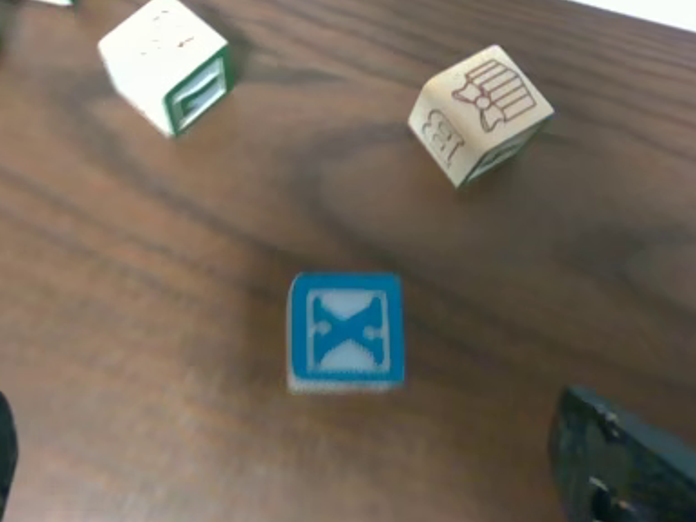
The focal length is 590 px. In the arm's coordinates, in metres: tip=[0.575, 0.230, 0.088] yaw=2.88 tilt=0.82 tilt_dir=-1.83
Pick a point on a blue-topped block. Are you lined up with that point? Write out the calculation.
Blue-topped block: pixel (343, 334)
Spot straight below the gripper: (272, 454)
Gap right in the image ≈ 0.019 m
Gap up in the image ≈ 0.030 m
Image right, in the arm's axes = (cos(yaw), sin(yaw)) = (cos(2.88), sin(2.88)) = (-0.966, 0.259)
Image up, in the arm's axes = (-sin(yaw), cos(yaw)) = (-0.259, -0.966)
Move = gap right × image right + gap up × image up = 0.019 × (-0.966, 0.259) + 0.030 × (-0.259, -0.966) = (-0.026, -0.024) m
Target = tip + move = (0.575, 0.230) + (-0.026, -0.024) = (0.549, 0.206) m
Distance to move = √((-0.026)² + (-0.024)²) = 0.035 m
Lined up (within 0.02 m)? 0.035 ≥ 0.02, so no
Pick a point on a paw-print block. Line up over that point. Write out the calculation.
Paw-print block: pixel (481, 111)
Spot straight below the gripper: (272, 454)
Gap right in the image ≈ 0.065 m
Gap up in the image ≈ 0.101 m
Image right, in the arm's axes = (cos(yaw), sin(yaw)) = (cos(2.88), sin(2.88)) = (-0.966, 0.259)
Image up, in the arm's axes = (-sin(yaw), cos(yaw)) = (-0.259, -0.966)
Move = gap right × image right + gap up × image up = 0.065 × (-0.966, 0.259) + 0.101 × (-0.259, -0.966) = (-0.089, -0.081) m
Target = tip + move = (0.575, 0.230) + (-0.089, -0.081) = (0.486, 0.149) m
Distance to move = √((-0.089)² + (-0.081)²) = 0.120 m
Lined up to begin with (within 0.02 m)? 0.120 ≥ 0.02, so no
